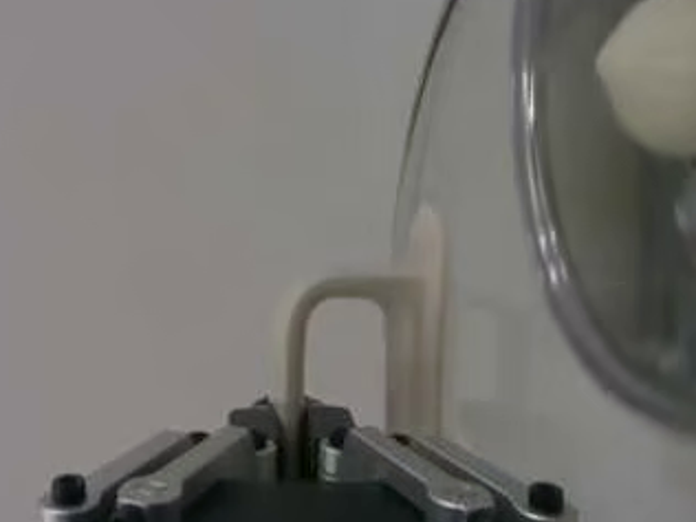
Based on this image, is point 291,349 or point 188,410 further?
point 188,410

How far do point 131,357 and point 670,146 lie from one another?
0.40m

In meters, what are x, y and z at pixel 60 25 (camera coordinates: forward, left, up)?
(0.527, 0.219, 0.180)

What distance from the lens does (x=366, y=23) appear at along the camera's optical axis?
1.798 ft

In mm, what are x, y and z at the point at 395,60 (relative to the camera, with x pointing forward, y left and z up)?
(552, -34, 151)

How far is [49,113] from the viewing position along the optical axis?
531 millimetres

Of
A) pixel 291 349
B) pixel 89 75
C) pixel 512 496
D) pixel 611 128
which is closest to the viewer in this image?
pixel 512 496

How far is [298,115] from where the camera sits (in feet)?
1.80

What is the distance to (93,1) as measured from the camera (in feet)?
1.73

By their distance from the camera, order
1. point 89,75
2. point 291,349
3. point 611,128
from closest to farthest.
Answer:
point 291,349 < point 611,128 < point 89,75

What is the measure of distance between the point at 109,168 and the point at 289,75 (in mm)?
155

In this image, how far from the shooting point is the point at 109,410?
551 mm

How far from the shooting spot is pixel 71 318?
545 mm

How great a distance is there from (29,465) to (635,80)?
0.50 meters

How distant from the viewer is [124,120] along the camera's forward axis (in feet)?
1.76

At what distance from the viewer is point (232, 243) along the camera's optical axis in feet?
1.81

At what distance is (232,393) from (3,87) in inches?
11.61

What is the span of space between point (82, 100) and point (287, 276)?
0.21 meters

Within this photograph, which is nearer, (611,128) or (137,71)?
(611,128)

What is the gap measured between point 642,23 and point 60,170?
0.41m

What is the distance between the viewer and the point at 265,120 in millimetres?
546

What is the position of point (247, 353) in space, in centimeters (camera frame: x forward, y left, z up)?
(55.7, 7.8, -7.1)

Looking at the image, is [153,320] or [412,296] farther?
[153,320]
